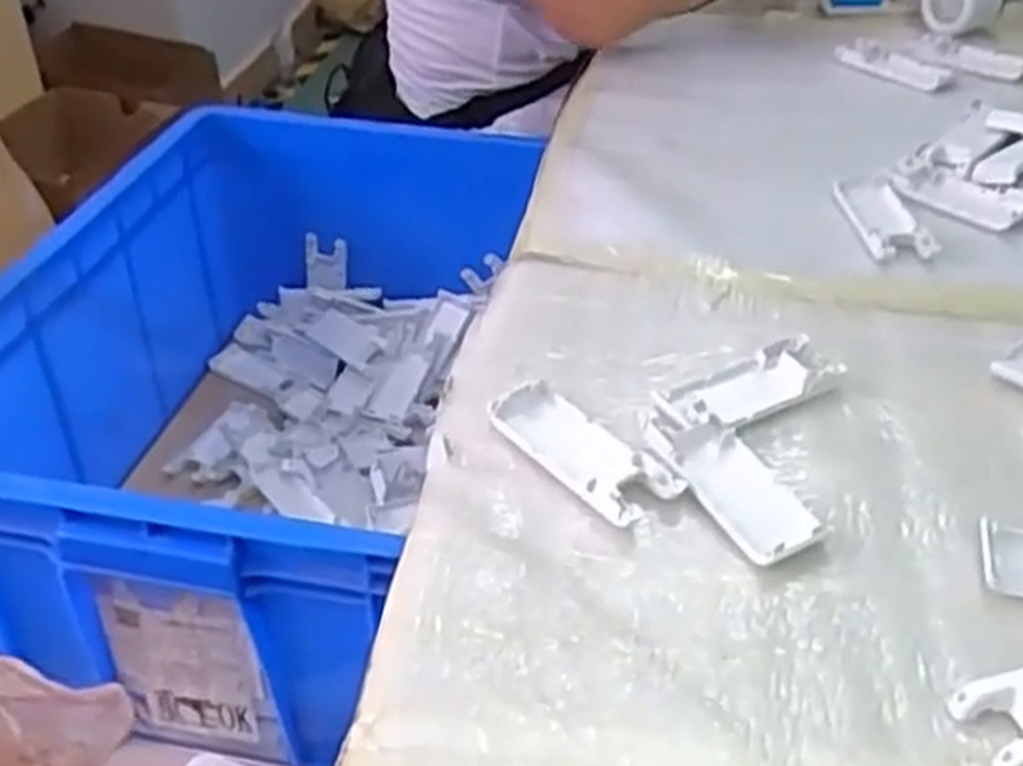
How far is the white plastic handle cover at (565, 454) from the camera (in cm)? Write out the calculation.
Edge pixels: (494, 400), (641, 517)
Physical size: about 9.4 cm
Size in pixels = sqrt((641 - 494)^2 + (517 - 400)^2) = 188 px
Focal length: about 1080 px
Distance = focal length * physical size / size in pixels = 1080 * 9.4 / 188 = 54.0 cm
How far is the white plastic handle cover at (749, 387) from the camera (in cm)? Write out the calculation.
Edge pixels: (656, 405), (844, 367)
Physical size: about 10.4 cm
Size in pixels = sqrt((844 - 656)^2 + (405 - 367)^2) = 192 px
Distance = focal length * physical size / size in pixels = 1080 * 10.4 / 192 = 58.5 cm
